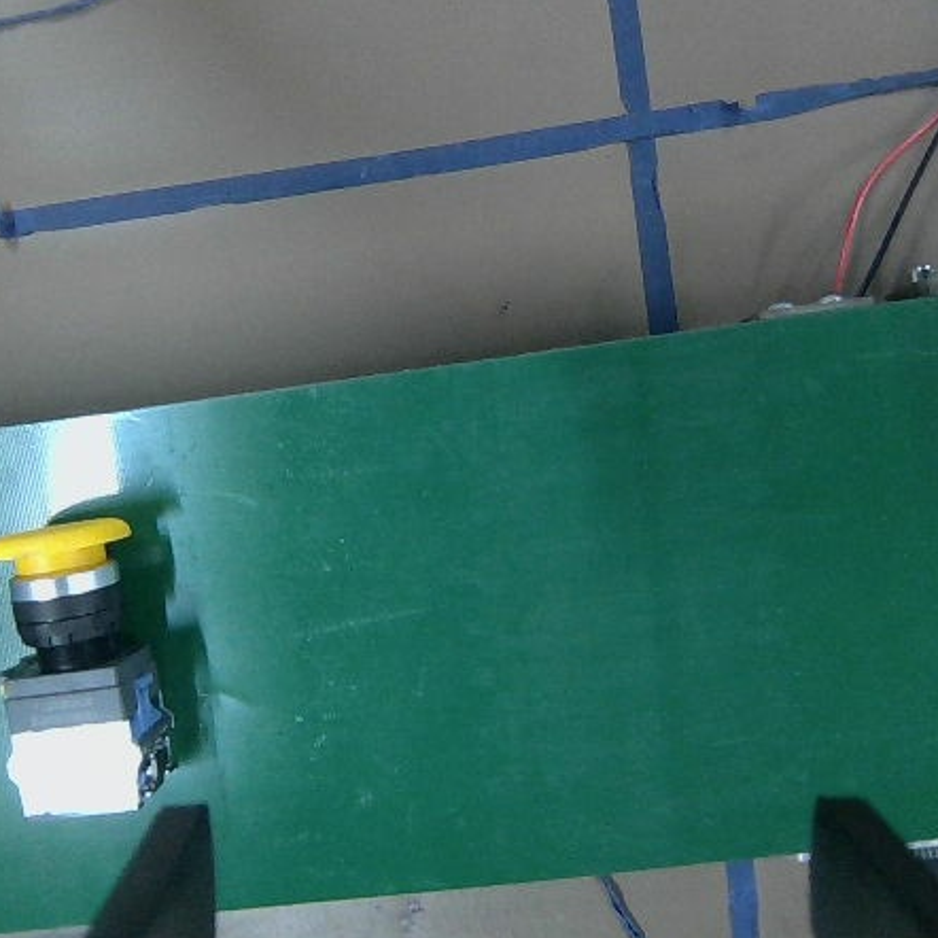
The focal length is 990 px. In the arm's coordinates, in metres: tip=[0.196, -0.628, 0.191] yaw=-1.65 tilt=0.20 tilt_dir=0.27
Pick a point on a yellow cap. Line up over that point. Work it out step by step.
Yellow cap: pixel (68, 548)
Where the gripper would land: (506, 700)
Gap right in the picture ≈ -0.122 m
Gap up in the picture ≈ 0.045 m
Picture right, in the arm's axes = (cos(yaw), sin(yaw)) = (cos(-1.65), sin(-1.65)) = (-0.079, -0.997)
Picture up, in the arm's axes = (-sin(yaw), cos(yaw)) = (0.997, -0.079)
Move = gap right · picture right + gap up · picture up = -0.122 · (-0.079, -0.997) + 0.045 · (0.997, -0.079) = (0.055, 0.118) m
Goal = tip + move = (0.196, -0.628) + (0.055, 0.118) = (0.251, -0.510) m
Distance to move = √(0.055² + 0.118²) = 0.130 m
Lined up to begin with (within 0.02 m)? 0.130 ≥ 0.02, so no
